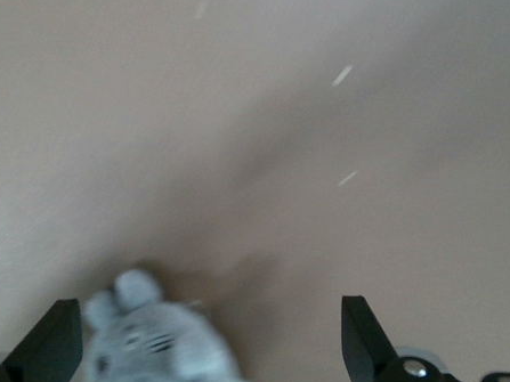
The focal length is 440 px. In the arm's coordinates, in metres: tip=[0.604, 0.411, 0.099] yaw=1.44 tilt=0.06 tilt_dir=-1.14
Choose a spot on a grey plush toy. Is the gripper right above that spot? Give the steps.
Grey plush toy: pixel (164, 362)
Going straight down, the gripper lands at: (230, 220)
Offset right in the picture ~ -0.031 m
Offset up in the picture ~ -0.057 m
Picture right, in the arm's axes = (cos(yaw), sin(yaw)) = (cos(1.44), sin(1.44)) = (0.130, 0.991)
Picture up, in the arm's axes = (-sin(yaw), cos(yaw)) = (-0.991, 0.130)
Move = offset right * picture right + offset up * picture up = -0.031 * (0.130, 0.991) + (-0.057) * (-0.991, 0.130) = (0.052, -0.038) m
Goal = tip + move = (0.604, 0.411) + (0.052, -0.038) = (0.656, 0.373) m
Length of the move = sqrt(0.052**2 + (-0.038)**2) = 0.064 m
Lined up (within 0.02 m)? 0.064 >= 0.02, so no
